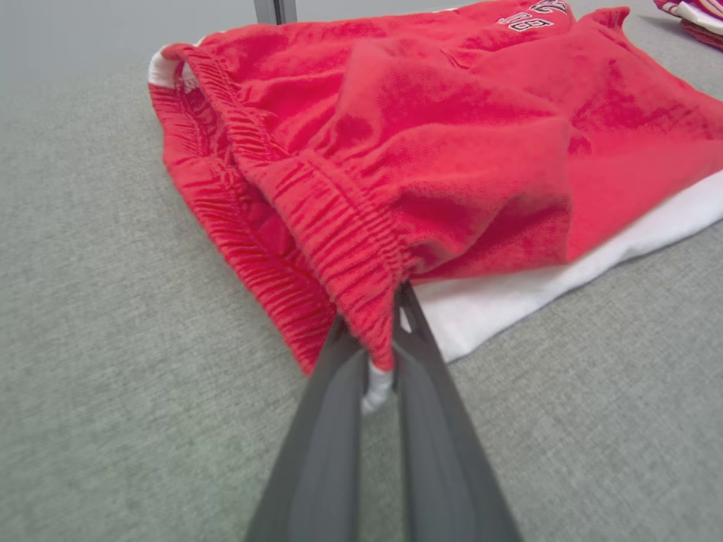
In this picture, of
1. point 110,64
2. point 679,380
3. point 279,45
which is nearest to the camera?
point 679,380

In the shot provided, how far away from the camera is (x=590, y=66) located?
176mm

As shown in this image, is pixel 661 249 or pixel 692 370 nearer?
pixel 692 370

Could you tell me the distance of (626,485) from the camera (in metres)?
0.098

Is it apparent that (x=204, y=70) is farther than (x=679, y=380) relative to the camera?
Yes

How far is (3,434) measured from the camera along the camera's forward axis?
0.105m

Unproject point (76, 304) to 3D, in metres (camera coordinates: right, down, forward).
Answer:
(-0.095, 0.011, 0.130)

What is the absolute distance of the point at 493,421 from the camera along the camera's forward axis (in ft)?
0.351

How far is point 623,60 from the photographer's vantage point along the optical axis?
0.583 ft

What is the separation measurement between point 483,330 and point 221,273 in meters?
0.093

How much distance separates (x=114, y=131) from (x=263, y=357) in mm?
161

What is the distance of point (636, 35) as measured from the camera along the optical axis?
0.952 feet

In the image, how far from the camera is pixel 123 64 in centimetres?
26.0

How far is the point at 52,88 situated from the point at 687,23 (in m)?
0.524

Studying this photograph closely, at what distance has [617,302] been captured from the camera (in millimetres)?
130

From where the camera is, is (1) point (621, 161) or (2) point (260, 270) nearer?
(2) point (260, 270)

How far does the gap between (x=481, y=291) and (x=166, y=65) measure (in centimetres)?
18.4

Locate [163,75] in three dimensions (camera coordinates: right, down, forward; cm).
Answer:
(-9.9, -9.8, 18.7)

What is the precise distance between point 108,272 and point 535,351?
151 mm

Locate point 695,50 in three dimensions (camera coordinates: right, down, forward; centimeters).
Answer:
(28.6, -18.9, 28.0)

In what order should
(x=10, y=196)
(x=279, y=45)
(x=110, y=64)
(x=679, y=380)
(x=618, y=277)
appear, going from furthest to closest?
(x=110, y=64) → (x=279, y=45) → (x=10, y=196) → (x=618, y=277) → (x=679, y=380)

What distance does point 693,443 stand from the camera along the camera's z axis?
0.104 metres

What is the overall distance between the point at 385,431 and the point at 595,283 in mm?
97
